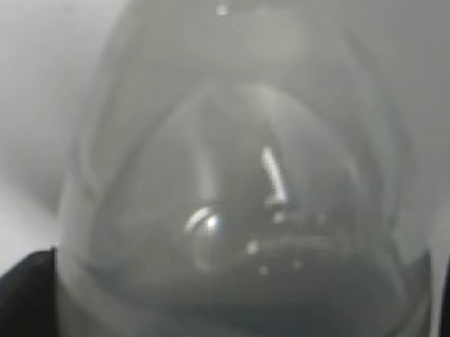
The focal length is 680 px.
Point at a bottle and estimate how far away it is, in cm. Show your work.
Pixel: (239, 228)
Opposite edges: (77, 142), (402, 142)
Span in the image = 402 − 77 = 325 px
True span ≈ 6.4 cm
Distance from the camera = focal length × true span / span in the image = 680 × 6.4 / 325 = 13.4 cm
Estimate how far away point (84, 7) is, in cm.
13.0
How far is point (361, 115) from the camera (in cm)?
13.1
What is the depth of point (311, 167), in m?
0.13
